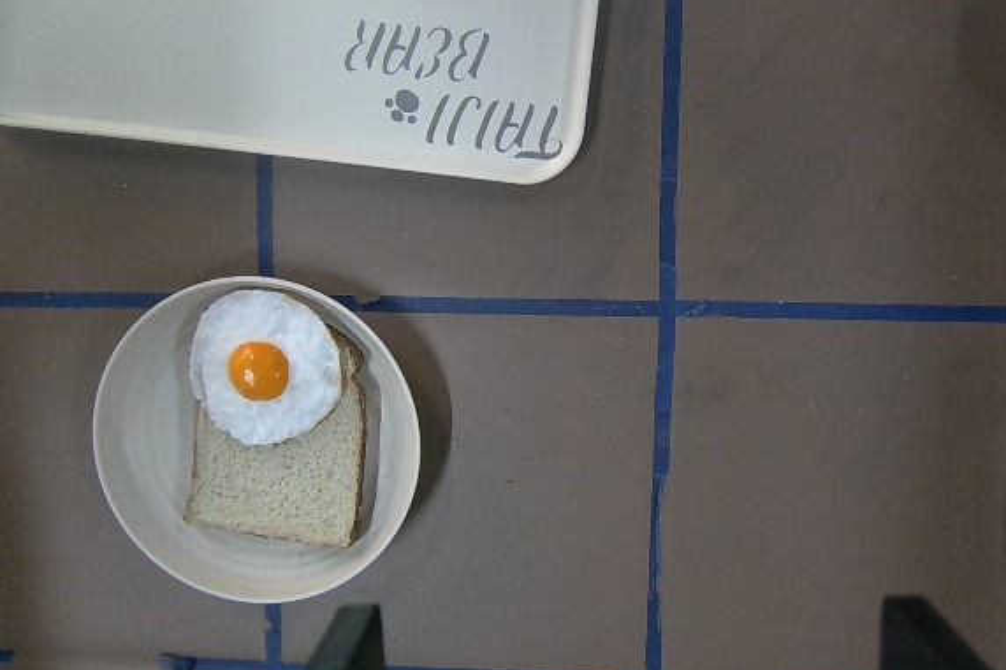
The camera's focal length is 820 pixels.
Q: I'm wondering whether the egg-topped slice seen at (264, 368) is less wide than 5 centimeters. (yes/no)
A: no
